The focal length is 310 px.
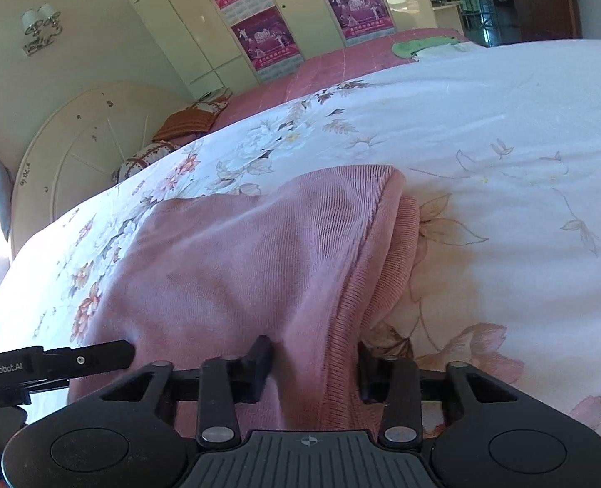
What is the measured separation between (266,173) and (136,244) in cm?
15.1

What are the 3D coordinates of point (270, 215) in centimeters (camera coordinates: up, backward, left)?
(1.7, -18.7, 1.8)

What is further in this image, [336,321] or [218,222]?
[218,222]

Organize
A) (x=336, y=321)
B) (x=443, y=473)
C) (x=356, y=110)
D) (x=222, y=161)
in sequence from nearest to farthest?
(x=443, y=473)
(x=336, y=321)
(x=356, y=110)
(x=222, y=161)

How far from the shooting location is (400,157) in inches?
9.51

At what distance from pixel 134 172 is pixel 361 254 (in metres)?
1.536

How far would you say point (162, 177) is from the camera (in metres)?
0.488

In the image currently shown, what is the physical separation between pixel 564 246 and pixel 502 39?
13.160 feet

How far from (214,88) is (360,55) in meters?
1.478

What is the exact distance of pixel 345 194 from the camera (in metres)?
0.162

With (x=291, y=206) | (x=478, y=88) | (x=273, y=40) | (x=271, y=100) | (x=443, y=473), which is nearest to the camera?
(x=443, y=473)

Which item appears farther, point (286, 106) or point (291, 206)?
point (286, 106)

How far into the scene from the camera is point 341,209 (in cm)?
15.5

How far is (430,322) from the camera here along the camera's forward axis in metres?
0.144

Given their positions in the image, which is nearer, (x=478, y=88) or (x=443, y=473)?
(x=443, y=473)

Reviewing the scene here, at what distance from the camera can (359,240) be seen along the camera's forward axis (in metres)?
0.130

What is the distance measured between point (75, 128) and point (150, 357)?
68.87 inches

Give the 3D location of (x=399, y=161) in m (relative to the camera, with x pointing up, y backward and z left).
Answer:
(0.068, -0.238, -0.079)

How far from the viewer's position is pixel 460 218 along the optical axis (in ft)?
0.575

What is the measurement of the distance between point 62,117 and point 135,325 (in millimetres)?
1721

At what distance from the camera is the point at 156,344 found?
15.4cm

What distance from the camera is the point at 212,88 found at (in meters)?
2.377

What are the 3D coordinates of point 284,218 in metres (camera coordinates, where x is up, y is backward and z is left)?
(0.015, -0.178, 0.009)
